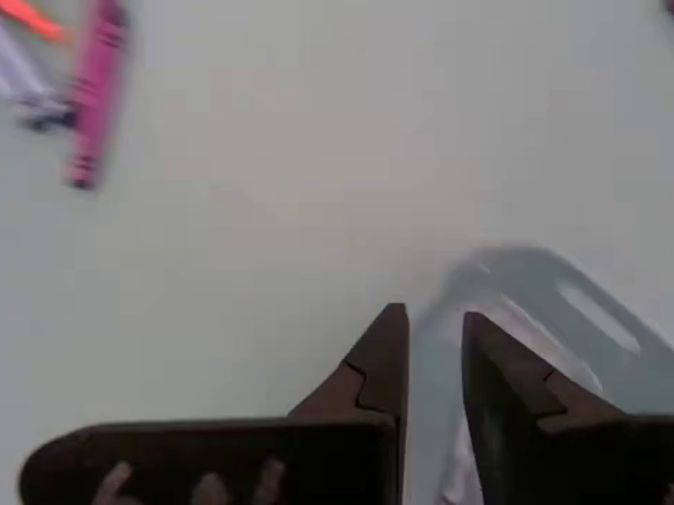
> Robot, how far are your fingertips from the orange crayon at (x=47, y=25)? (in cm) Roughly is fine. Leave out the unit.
21
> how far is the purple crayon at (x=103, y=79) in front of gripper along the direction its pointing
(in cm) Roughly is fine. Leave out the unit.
10
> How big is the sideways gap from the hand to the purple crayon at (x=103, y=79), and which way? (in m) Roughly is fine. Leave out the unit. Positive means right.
-0.13
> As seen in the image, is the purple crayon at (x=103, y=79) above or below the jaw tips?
above
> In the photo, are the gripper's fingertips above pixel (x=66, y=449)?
yes
